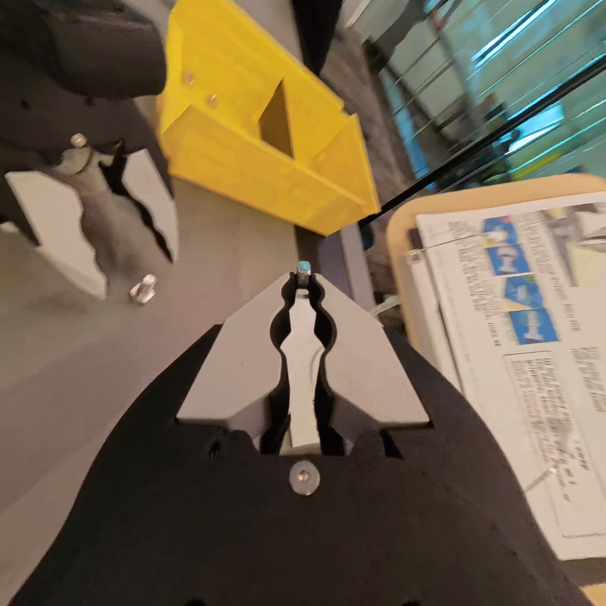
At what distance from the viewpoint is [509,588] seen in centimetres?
3.8

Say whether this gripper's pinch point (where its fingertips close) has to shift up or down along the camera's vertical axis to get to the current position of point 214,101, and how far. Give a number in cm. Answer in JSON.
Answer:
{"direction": "up", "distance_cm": 28.1}

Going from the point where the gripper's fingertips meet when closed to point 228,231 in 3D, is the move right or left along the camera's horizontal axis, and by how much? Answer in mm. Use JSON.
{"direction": "left", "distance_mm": 97}

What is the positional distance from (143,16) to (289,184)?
238 mm

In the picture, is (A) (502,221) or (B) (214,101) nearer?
(A) (502,221)

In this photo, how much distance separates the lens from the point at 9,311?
182mm

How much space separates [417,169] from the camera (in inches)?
141.26

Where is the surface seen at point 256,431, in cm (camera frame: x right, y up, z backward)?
(-1.3, -3.6, -7.0)

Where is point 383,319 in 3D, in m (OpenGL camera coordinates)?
(0.367, -0.074, -1.161)

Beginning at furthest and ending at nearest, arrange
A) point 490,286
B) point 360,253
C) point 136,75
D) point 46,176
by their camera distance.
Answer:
1. point 360,253
2. point 490,286
3. point 46,176
4. point 136,75

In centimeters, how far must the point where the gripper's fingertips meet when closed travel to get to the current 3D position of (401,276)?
13.0

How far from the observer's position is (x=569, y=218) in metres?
0.244

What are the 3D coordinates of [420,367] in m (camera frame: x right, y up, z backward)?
(0.037, -0.020, -0.079)

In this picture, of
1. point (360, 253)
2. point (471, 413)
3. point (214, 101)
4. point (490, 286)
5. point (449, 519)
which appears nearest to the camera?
point (449, 519)

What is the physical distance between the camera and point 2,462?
0.524 ft

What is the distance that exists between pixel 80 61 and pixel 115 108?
9.6 cm

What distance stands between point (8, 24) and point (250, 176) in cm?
23.3

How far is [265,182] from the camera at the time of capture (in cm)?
31.8

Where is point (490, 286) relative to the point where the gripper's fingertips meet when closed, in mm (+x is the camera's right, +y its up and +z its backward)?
(171, 1, -81)

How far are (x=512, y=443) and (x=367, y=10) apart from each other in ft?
18.258

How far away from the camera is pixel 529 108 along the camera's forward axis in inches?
46.96

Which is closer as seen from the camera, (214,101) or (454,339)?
(454,339)

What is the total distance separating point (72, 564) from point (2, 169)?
0.186 metres

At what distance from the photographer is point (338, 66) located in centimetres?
292.5

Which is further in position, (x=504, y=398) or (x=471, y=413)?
(x=504, y=398)

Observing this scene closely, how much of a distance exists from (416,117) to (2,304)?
5430 millimetres

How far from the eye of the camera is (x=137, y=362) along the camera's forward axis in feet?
0.726
